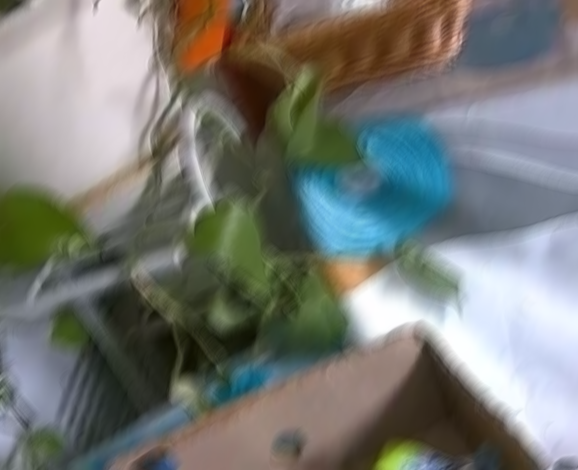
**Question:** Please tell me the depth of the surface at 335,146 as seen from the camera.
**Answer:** about 39.9 cm

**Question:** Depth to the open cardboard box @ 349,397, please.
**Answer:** about 34.1 cm

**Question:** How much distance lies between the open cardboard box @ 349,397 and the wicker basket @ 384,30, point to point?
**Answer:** about 24.7 cm

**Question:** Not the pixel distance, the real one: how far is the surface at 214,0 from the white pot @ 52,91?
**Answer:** about 13.6 cm

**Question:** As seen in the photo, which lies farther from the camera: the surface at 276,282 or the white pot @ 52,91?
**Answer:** the surface at 276,282

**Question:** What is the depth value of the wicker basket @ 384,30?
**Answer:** about 42.9 cm

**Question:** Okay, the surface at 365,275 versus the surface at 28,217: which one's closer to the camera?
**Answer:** the surface at 28,217

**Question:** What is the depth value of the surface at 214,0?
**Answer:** about 42.7 cm

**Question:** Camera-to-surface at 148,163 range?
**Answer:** about 40.6 cm

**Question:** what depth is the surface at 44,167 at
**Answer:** about 36.2 cm

